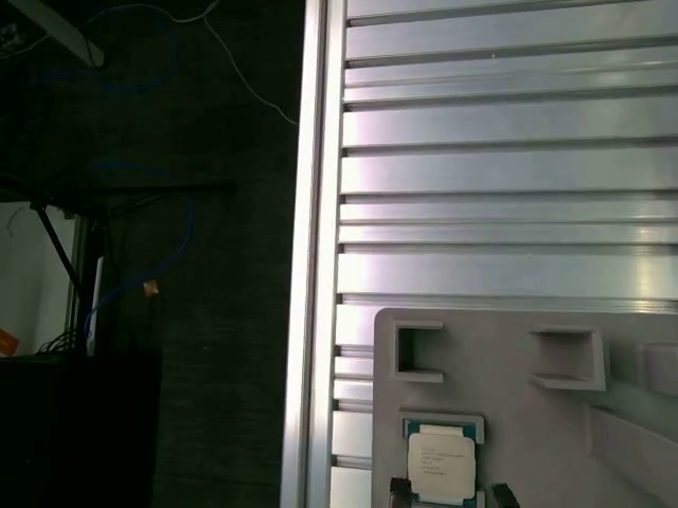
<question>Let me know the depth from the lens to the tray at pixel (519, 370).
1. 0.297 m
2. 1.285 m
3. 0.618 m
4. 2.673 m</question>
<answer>1. 0.297 m</answer>
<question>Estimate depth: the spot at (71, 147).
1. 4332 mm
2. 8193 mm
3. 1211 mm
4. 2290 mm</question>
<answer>3. 1211 mm</answer>
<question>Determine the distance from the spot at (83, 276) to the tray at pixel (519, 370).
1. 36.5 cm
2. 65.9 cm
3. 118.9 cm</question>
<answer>3. 118.9 cm</answer>
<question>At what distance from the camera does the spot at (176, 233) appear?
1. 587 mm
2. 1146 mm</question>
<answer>2. 1146 mm</answer>
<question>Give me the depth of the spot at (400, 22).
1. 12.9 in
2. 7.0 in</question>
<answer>1. 12.9 in</answer>
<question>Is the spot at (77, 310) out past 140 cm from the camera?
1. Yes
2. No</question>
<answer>2. No</answer>
